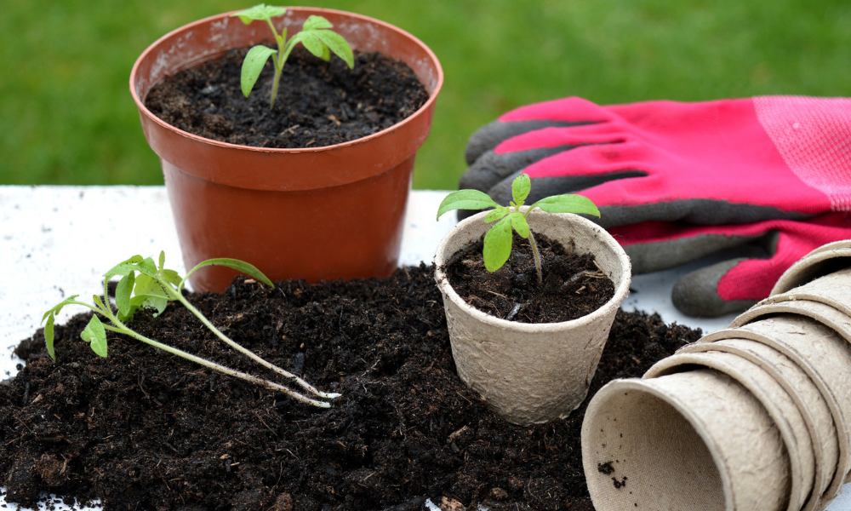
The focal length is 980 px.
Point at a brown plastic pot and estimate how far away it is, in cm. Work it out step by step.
Pixel: (286, 184)
Edges: (140, 117), (406, 204)
Size in the image = √((406 − 140)² + (204 − 117)²) = 280 px
Physical size ≈ 11.8 cm
Depth = focal length × physical size / size in the image = 980 × 11.8 / 280 = 41.3 cm
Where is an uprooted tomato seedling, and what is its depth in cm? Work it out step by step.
Pixel: (157, 298)
Edges: (72, 295), (338, 395)
Size in the image = √((338 − 72)² + (395 − 295)²) = 284 px
Physical size ≈ 10.8 cm
Depth = focal length × physical size / size in the image = 980 × 10.8 / 284 = 37.3 cm
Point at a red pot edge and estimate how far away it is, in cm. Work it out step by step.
Pixel: (285, 150)
Edges: (132, 94), (441, 83)
Size in the image = √((441 − 132)² + (94 − 83)²) = 309 px
Physical size ≈ 13.1 cm
Depth = focal length × physical size / size in the image = 980 × 13.1 / 309 = 41.5 cm
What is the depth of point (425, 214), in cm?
51.2
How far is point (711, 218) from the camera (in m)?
0.43
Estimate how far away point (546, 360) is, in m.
0.35
